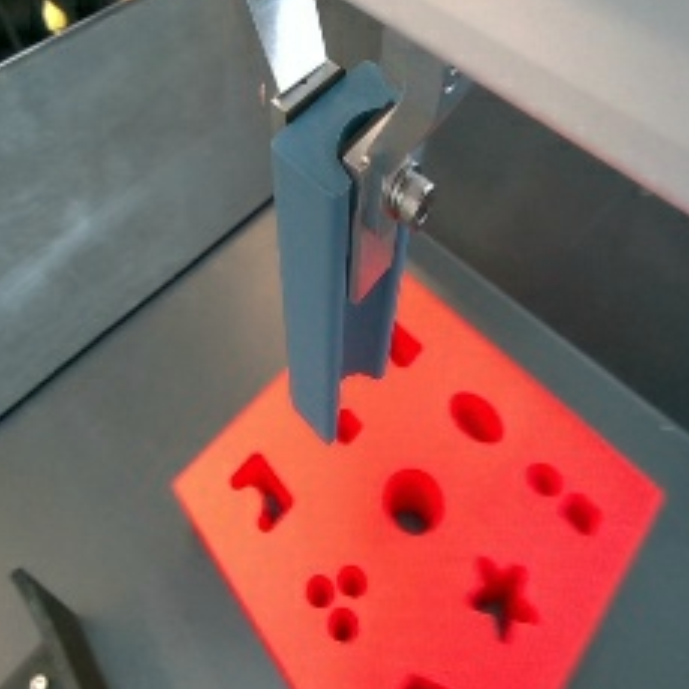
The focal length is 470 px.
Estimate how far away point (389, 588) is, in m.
0.282
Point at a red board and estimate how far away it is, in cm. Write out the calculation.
Position in the image: (464, 537)
Opposite edges: (283, 675), (558, 401)
Apparent size = √((558 - 283)² + (675 - 401)²) = 388 px
Real size ≈ 23.1 cm
Distance from the camera = focal length × real size / apparent size = 470 × 23.1 / 388 = 28.0 cm
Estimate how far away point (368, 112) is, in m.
0.128
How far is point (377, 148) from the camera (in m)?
0.114
